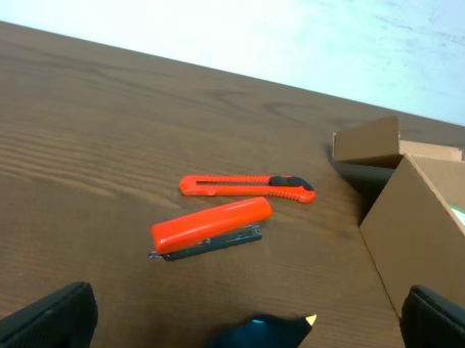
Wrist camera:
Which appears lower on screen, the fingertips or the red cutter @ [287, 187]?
the fingertips
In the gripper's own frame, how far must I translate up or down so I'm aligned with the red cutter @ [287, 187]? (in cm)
down: 8.9
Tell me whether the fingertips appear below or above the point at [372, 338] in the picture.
above
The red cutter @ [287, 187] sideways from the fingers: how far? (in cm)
right: 4.3
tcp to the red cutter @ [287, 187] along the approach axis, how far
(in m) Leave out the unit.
0.252
